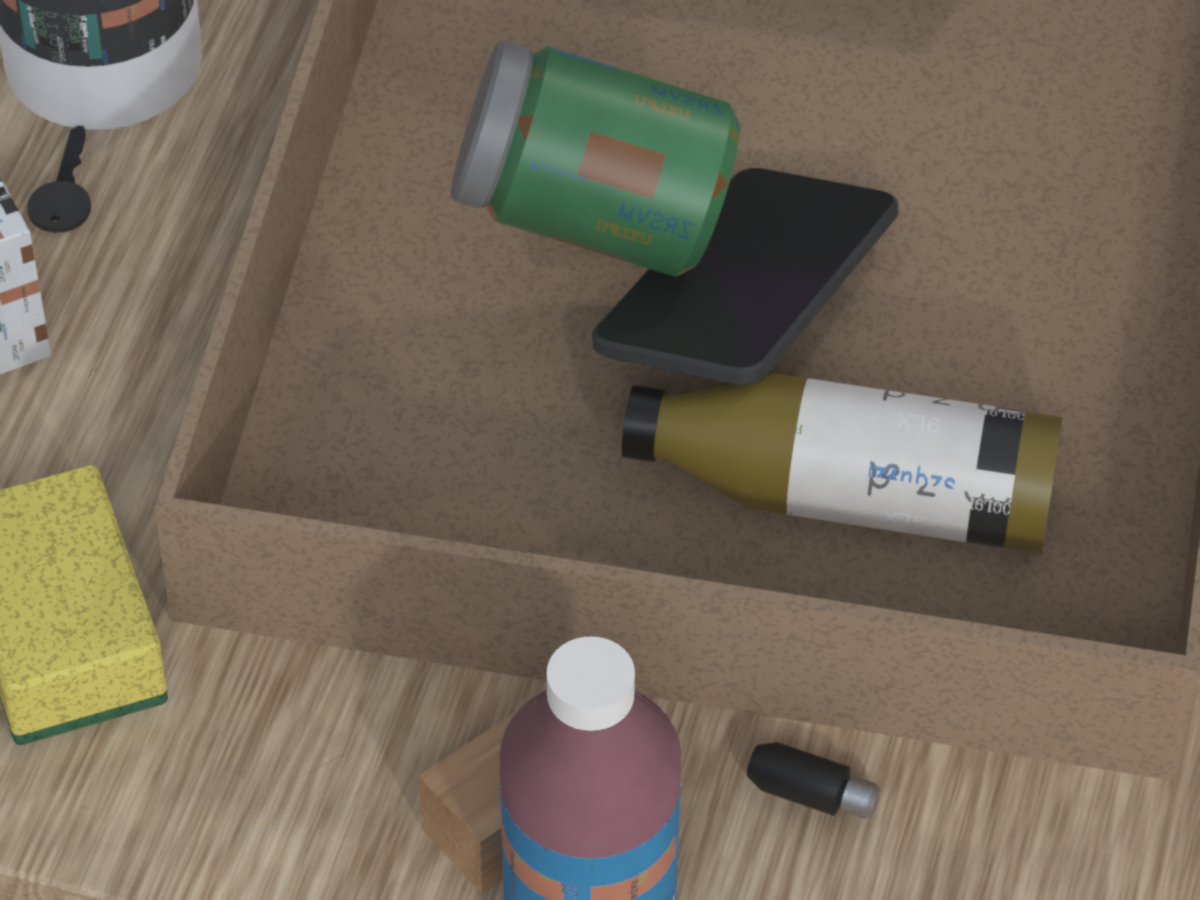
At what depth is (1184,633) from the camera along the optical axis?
4.895ft

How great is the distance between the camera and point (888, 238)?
1.672 metres

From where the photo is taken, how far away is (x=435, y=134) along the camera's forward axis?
5.604 ft

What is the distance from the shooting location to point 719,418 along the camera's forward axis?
155.1 centimetres

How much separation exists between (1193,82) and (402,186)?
0.354 meters

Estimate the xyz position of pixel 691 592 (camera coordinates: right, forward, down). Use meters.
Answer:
(0.034, 1.470, 0.054)

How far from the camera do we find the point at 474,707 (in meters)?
1.527

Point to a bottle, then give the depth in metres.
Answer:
(590, 785), 1.347 metres

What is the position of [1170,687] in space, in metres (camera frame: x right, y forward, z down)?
(0.213, 1.460, 0.089)

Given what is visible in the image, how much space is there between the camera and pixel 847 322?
5.392 ft

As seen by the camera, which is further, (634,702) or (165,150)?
(165,150)

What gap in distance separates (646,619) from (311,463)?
0.600ft

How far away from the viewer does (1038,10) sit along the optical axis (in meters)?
1.756

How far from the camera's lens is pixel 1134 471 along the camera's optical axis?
159.6cm

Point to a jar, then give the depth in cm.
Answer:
[597, 157], 155.7 cm

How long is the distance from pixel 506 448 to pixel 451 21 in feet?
0.800

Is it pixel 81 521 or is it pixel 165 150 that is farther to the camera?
pixel 165 150

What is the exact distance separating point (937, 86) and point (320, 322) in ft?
0.984

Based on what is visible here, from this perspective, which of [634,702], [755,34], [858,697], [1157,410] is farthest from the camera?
[755,34]
